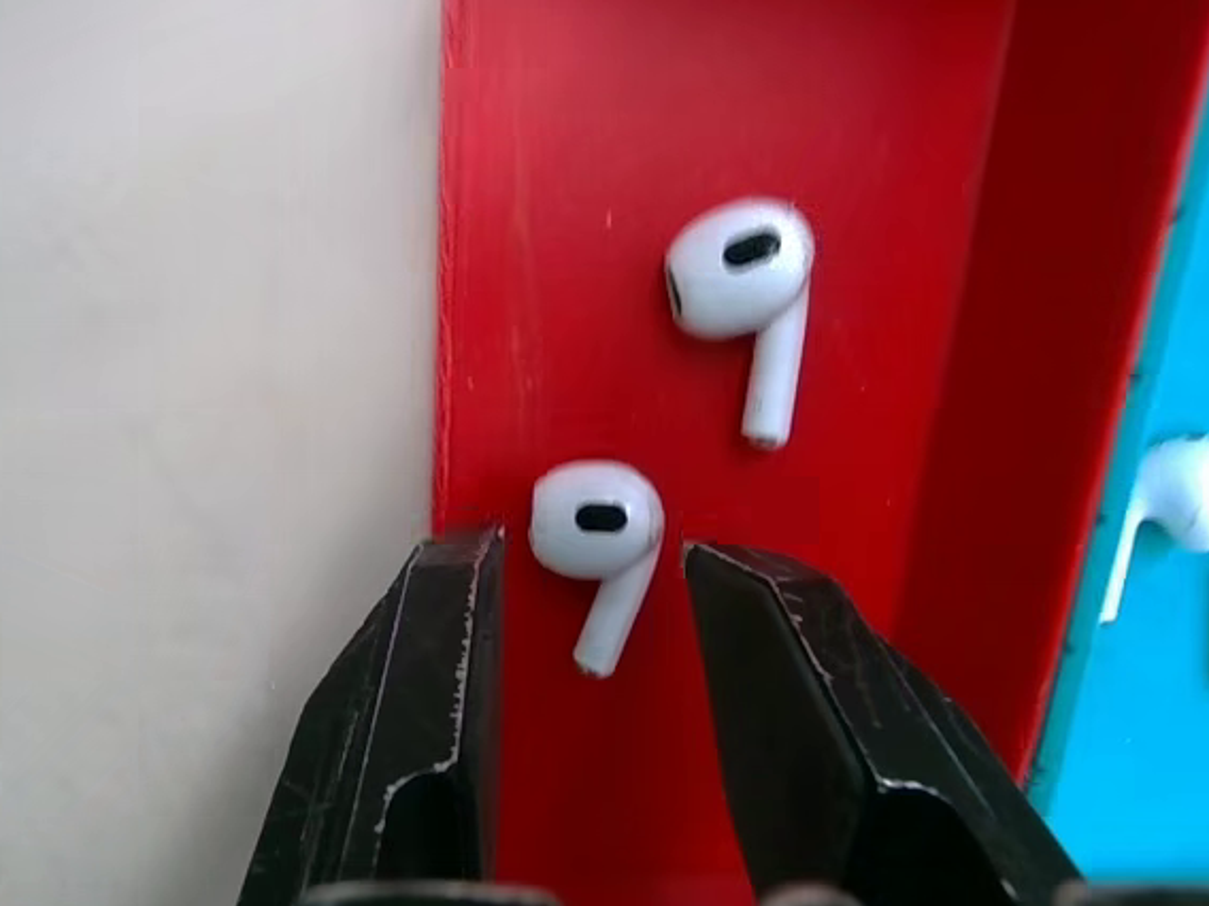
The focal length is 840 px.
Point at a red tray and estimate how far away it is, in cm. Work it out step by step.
Location: (975, 154)
Edge pixels: (437, 477), (1099, 477)
Span in the image = 1099 - 437 = 662 px
Real span ≈ 7.6 cm
Depth = focal length · real span / span in the image = 840 · 7.6 / 662 = 9.6 cm
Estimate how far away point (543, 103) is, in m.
0.098
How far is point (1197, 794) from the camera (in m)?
0.135
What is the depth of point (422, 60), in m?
0.099
